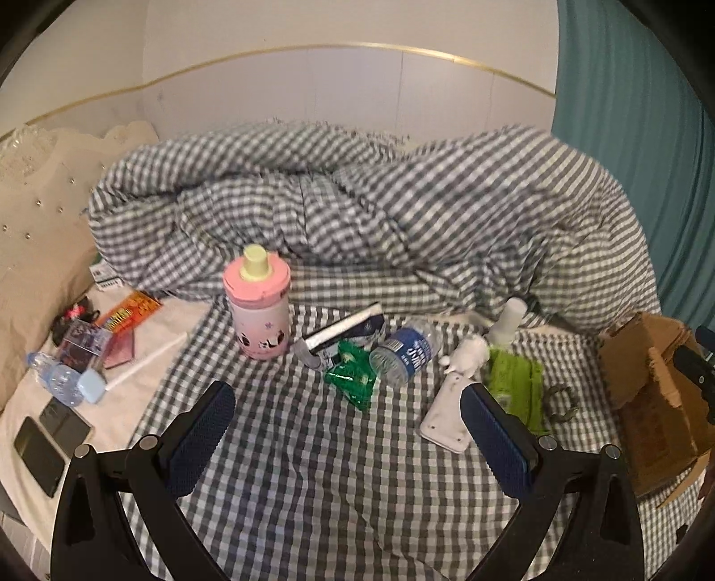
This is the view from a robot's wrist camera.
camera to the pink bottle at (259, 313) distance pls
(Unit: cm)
It's about 31.9 cm away.

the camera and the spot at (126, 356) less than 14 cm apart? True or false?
false

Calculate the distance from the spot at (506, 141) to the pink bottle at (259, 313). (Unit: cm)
Around 40.9 cm.

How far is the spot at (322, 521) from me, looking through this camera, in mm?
I'd say 215 mm.

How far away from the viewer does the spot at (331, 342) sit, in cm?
Depth: 34.7 cm.

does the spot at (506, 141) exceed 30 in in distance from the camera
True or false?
false

